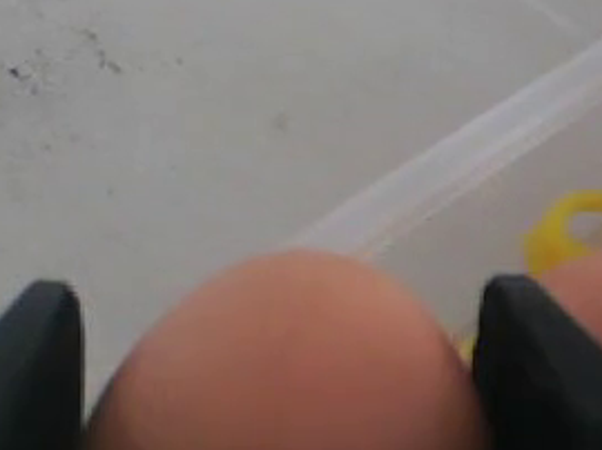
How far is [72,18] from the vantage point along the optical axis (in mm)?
271

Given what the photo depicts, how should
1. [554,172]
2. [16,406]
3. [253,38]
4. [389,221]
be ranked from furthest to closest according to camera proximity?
1. [253,38]
2. [554,172]
3. [389,221]
4. [16,406]

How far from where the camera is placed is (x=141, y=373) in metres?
0.11

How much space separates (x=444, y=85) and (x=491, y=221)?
52 mm

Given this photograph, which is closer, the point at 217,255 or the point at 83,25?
the point at 217,255

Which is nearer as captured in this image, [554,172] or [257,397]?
[257,397]

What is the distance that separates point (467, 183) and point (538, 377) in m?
0.08

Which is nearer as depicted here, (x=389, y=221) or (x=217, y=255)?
(x=389, y=221)

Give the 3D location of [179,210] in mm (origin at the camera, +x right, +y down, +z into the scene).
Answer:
(-25, -3, 231)

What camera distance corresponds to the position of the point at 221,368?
102 mm

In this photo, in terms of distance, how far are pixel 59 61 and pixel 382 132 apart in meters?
0.08

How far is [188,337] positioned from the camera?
107mm

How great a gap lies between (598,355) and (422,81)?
0.511ft

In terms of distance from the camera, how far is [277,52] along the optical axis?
260 mm

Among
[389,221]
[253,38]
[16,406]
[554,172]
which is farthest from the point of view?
[253,38]

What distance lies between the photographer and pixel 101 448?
10.5 centimetres

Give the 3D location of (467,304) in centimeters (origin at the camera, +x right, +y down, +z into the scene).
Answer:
(3.2, 1.5, 21.6)

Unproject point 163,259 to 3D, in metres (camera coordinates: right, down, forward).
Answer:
(-0.028, 0.007, 0.224)

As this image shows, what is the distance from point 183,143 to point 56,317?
0.444 ft

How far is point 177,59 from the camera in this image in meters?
0.26

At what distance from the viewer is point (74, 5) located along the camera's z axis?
10.78 inches

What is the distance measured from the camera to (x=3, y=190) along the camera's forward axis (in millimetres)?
236
